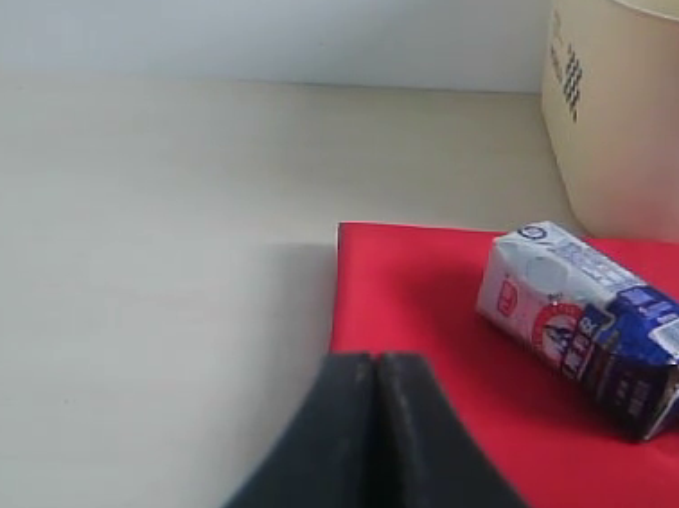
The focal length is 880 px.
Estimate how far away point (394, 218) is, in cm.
54.3
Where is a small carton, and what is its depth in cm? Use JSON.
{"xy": [597, 331], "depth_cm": 37.2}
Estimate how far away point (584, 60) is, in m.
0.52
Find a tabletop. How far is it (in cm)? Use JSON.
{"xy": [38, 331], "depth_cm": 43.6}
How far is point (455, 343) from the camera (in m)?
0.42
